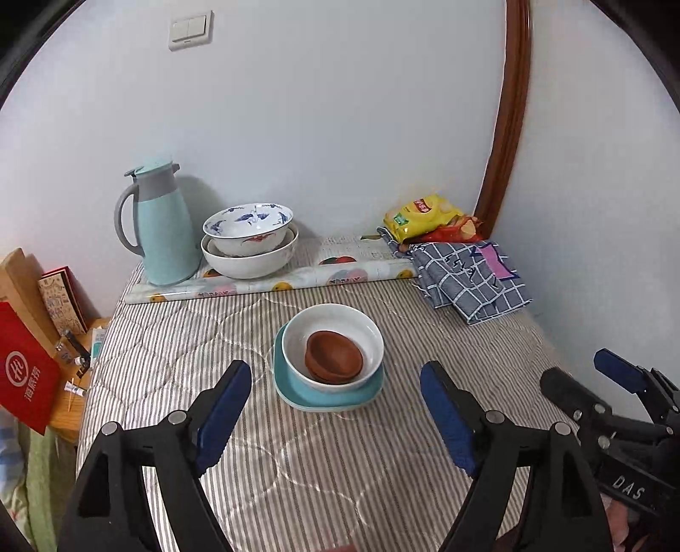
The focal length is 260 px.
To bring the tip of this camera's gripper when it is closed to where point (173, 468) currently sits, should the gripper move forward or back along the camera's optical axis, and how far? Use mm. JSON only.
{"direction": "back", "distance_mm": 81}

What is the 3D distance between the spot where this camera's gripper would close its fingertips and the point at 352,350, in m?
0.197

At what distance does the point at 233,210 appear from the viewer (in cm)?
52.2

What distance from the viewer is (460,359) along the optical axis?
39.1 cm

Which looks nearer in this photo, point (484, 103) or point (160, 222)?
point (160, 222)

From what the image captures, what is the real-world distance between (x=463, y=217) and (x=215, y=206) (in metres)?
0.583

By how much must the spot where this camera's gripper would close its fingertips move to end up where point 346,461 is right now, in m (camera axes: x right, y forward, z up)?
(0.013, 0.134, -0.161)

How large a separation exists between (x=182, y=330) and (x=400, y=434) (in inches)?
14.56

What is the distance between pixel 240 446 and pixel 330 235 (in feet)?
1.704

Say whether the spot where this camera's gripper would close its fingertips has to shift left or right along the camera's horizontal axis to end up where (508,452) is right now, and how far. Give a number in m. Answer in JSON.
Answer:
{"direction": "right", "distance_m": 0.052}

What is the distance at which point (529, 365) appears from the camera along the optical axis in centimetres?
38.2

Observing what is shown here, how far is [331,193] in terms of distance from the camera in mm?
583

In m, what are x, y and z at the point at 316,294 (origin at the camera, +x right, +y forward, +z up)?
(-0.036, 0.477, 0.001)

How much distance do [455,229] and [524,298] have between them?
8.96 inches

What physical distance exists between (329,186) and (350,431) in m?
0.505

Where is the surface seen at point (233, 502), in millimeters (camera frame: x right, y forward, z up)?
(-114, 207, -232)

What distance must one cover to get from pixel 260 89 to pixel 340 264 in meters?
0.404

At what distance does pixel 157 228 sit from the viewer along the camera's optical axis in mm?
382

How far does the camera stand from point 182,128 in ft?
1.266

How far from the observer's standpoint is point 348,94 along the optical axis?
43.6 cm

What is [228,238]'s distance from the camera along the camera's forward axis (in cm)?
40.7

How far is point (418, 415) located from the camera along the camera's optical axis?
316 millimetres

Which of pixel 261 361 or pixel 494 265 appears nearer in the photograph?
pixel 261 361

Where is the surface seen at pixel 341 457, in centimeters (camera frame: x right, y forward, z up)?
(0.6, 26.8, -19.2)

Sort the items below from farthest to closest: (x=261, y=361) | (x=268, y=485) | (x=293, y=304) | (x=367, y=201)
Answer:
(x=367, y=201)
(x=293, y=304)
(x=261, y=361)
(x=268, y=485)

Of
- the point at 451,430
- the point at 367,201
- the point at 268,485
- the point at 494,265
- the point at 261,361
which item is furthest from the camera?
the point at 367,201

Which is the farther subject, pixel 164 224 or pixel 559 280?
pixel 559 280
